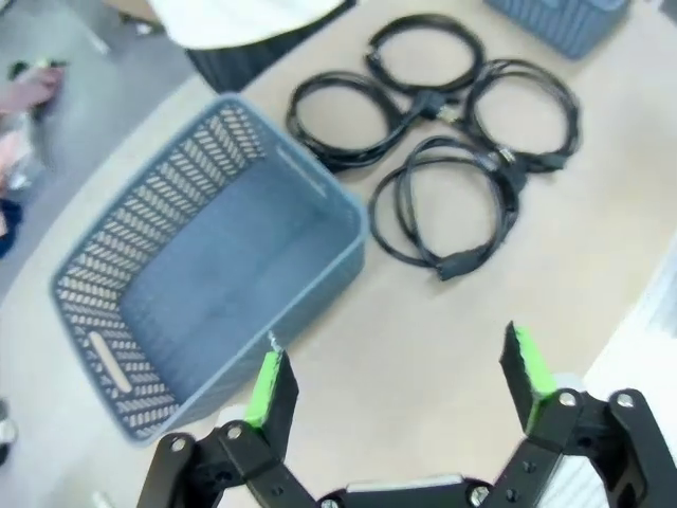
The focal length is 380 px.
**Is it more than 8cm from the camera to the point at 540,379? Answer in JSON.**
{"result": true}

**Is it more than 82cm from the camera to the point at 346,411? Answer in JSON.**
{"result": false}

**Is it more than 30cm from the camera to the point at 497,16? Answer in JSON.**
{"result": true}

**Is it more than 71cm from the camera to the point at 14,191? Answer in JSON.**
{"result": true}

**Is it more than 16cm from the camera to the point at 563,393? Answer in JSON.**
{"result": false}

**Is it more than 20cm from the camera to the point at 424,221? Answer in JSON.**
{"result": true}

